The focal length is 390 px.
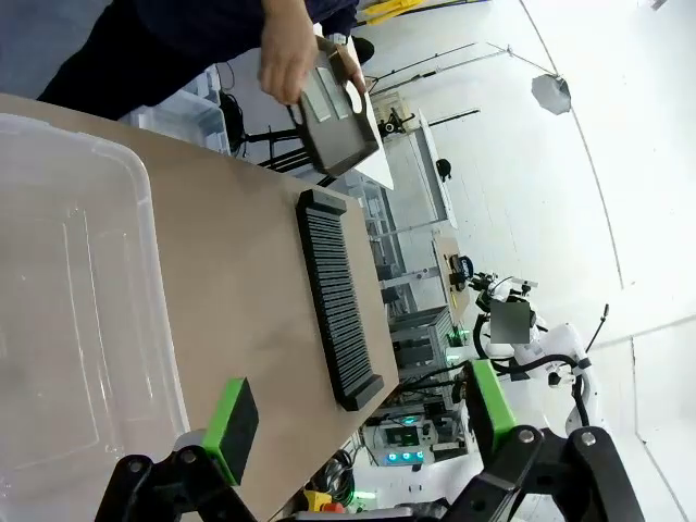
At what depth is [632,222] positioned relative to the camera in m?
3.560

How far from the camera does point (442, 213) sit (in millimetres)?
4005

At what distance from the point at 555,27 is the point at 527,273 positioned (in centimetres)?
300.1

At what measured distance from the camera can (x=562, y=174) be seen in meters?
3.847

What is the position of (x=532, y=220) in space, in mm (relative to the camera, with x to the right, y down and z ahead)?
(2044, -516, 4038)

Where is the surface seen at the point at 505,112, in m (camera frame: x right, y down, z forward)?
(1.793, -1.763, 4.032)

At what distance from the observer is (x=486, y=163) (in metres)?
4.177

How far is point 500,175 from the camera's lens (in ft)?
13.548

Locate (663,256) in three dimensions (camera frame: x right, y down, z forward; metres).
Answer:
(3.545, -0.118, 3.418)

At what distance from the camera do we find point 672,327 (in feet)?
11.167

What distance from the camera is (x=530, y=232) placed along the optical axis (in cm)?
405.3

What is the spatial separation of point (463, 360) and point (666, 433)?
3.338 meters

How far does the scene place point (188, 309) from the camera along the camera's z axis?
19.36 inches

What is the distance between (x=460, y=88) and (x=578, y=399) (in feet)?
13.805

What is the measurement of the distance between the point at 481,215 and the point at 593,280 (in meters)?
1.492

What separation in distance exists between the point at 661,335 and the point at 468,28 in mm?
4320

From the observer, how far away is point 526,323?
901mm

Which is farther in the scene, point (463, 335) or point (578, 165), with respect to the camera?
point (578, 165)

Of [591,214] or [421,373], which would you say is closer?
[421,373]

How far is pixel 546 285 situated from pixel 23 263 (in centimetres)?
451.3

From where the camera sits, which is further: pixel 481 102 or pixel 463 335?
pixel 481 102

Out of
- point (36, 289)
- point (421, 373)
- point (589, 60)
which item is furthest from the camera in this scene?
point (589, 60)

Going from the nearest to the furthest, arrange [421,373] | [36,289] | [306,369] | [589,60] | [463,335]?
1. [36,289]
2. [306,369]
3. [421,373]
4. [463,335]
5. [589,60]
